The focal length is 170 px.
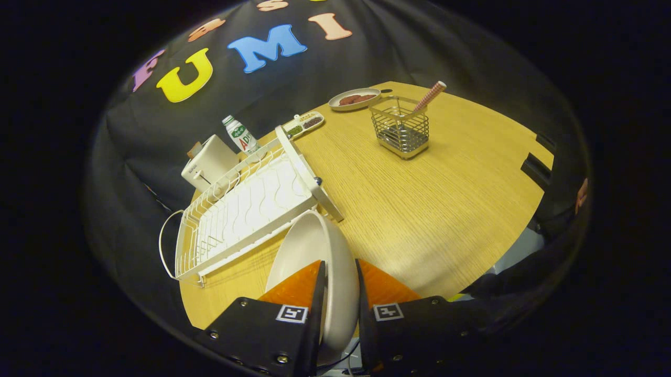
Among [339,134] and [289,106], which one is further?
[289,106]

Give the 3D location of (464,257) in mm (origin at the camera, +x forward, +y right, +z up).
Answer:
(142, 139, -80)

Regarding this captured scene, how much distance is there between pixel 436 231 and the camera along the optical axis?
0.179 m

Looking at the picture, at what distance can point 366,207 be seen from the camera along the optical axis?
240mm

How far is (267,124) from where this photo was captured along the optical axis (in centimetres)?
73.0

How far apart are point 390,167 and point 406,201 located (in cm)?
8.2

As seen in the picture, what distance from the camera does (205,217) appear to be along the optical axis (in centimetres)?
39.4

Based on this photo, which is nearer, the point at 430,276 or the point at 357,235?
the point at 430,276

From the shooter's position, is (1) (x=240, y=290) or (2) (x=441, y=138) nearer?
(1) (x=240, y=290)

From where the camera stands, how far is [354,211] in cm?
24.3

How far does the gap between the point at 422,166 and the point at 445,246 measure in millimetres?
152

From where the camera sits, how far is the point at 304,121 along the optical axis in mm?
532

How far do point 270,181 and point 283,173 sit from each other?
0.038m

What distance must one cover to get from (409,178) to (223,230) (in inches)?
16.12

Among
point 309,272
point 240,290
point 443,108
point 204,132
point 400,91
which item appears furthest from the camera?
point 204,132

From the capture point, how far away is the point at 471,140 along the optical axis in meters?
0.243

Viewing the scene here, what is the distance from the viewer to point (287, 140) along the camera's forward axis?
0.640 ft

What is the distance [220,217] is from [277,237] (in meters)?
0.236

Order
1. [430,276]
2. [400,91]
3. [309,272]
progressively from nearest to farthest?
1. [309,272]
2. [430,276]
3. [400,91]

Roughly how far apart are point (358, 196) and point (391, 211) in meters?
0.060

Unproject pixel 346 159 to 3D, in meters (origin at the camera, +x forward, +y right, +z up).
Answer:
(0.336, 0.014, 0.082)

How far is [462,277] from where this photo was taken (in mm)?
129

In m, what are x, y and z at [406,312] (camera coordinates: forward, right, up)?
(0.056, 0.030, -0.061)
